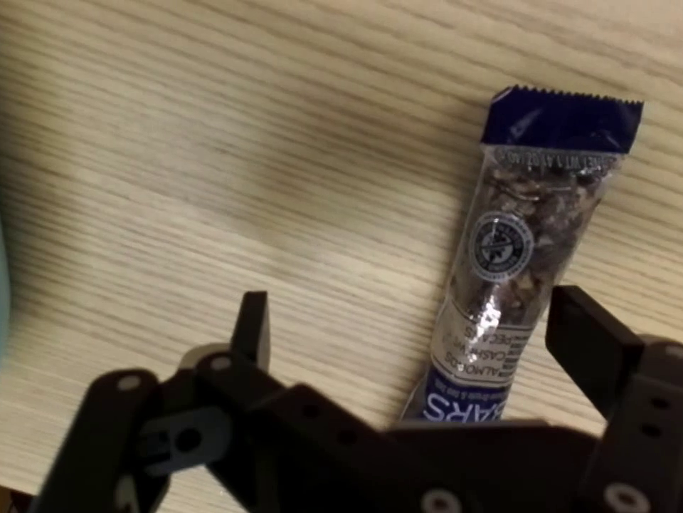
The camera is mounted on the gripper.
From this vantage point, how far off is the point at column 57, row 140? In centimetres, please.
16.4

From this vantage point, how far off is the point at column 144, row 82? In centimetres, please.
15.6

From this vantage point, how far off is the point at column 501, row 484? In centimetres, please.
8.5

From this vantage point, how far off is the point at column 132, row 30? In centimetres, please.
15.0

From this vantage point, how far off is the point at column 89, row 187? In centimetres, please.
17.0

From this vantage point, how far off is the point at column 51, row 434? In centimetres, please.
21.7

